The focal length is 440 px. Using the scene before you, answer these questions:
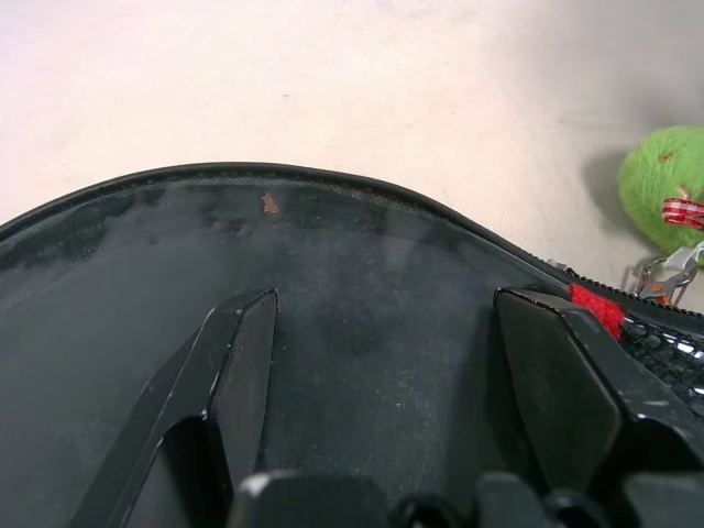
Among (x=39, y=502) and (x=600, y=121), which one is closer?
(x=39, y=502)

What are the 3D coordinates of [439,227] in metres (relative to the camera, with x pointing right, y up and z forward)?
(0.024, 0.011, 0.115)

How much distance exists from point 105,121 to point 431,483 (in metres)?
0.168

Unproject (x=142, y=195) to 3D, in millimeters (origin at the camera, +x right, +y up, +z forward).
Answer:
(-59, 21, 122)

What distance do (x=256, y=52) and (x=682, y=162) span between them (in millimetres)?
168

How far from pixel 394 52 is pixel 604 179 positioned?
0.349 ft

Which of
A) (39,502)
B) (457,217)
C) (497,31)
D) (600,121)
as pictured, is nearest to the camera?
(39,502)

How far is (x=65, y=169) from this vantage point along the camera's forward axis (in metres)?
0.150

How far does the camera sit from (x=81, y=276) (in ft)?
0.372

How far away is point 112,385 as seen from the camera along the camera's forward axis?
0.097m

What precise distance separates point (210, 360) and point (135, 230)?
69 mm

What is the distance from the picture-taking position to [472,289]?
10.8cm

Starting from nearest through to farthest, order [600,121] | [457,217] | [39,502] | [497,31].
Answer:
[39,502], [457,217], [600,121], [497,31]

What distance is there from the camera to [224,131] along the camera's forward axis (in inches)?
6.35

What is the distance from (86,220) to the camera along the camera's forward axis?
0.119 metres

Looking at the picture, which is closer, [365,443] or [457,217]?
[365,443]

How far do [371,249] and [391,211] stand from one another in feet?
0.040

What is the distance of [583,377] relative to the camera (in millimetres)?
67

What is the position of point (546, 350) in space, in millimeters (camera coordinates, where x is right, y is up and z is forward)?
(37, -15, 81)

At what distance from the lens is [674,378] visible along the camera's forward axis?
8.5 centimetres

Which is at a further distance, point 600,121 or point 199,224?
point 600,121

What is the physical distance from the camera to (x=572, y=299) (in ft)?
0.295

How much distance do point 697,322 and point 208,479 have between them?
9.8cm
